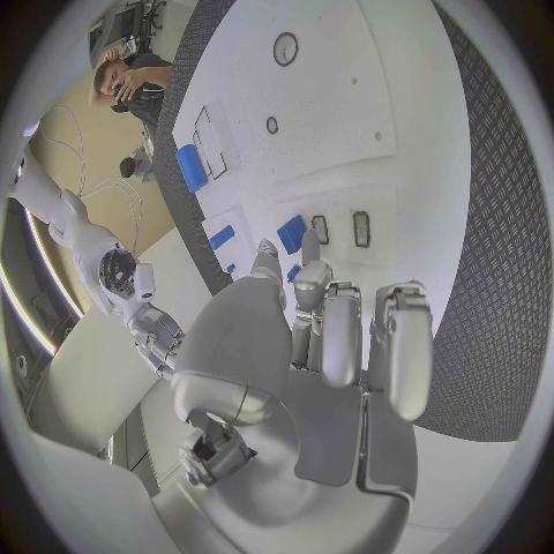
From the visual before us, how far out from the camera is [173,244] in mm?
1187

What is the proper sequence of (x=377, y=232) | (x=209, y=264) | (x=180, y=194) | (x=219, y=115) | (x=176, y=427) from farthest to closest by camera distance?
(x=176, y=427)
(x=209, y=264)
(x=180, y=194)
(x=219, y=115)
(x=377, y=232)

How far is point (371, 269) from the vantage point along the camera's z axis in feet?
0.407

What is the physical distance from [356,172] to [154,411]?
1649mm

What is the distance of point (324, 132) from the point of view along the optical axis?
85 mm

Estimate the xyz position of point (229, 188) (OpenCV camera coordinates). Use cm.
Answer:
(-6.8, -9.9, 19.3)

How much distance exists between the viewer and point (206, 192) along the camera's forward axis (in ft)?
0.788

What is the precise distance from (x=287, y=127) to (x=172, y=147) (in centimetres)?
32.9

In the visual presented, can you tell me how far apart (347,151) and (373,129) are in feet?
0.068

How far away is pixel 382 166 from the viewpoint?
0.077 m

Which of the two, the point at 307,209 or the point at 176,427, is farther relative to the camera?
the point at 176,427

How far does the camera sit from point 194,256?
0.541 metres

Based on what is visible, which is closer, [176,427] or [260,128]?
[260,128]

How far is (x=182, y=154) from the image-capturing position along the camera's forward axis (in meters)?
0.178

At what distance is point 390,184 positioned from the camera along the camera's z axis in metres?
0.079

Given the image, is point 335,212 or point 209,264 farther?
point 209,264

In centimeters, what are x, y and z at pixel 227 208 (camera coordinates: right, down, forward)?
(-7.7, -8.6, 21.9)

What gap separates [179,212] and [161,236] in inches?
46.26

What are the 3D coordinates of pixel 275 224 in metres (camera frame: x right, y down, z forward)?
(-0.005, -0.049, 0.170)

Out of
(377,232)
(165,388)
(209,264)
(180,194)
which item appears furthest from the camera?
(165,388)

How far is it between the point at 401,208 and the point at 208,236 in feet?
1.040

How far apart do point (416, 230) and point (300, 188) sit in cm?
9.5

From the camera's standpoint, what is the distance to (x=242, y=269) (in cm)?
27.2
